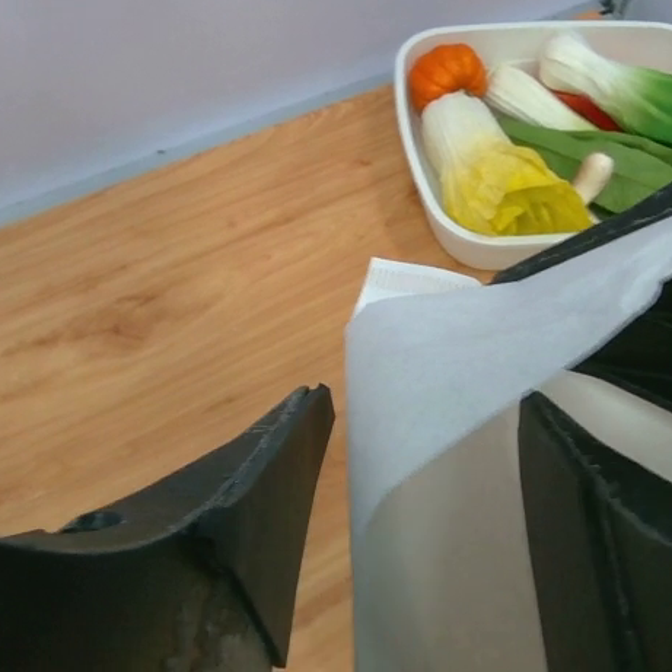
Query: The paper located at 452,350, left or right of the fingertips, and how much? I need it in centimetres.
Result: 0.7 centimetres to the right
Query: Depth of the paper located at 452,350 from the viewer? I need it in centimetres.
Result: 12.1 centimetres
